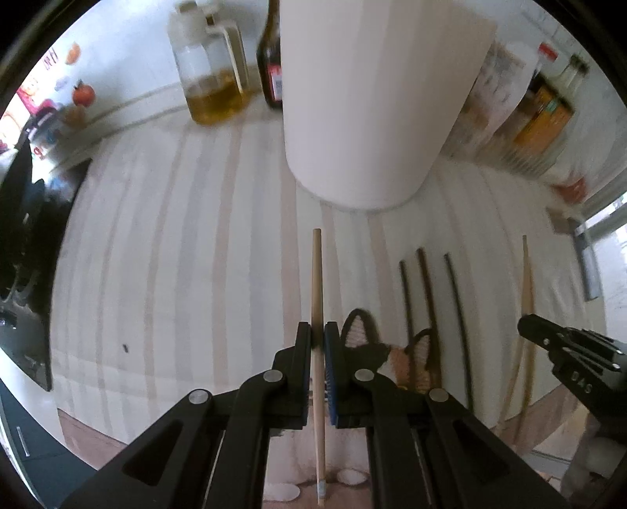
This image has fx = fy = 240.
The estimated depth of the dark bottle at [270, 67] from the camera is 7.8 inches.
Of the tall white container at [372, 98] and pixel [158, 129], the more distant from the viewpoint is pixel [158, 129].
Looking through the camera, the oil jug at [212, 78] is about 8.0 inches away.
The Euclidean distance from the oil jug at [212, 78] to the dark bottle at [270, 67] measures 2.9 inches.
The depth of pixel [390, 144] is 6.3 inches.
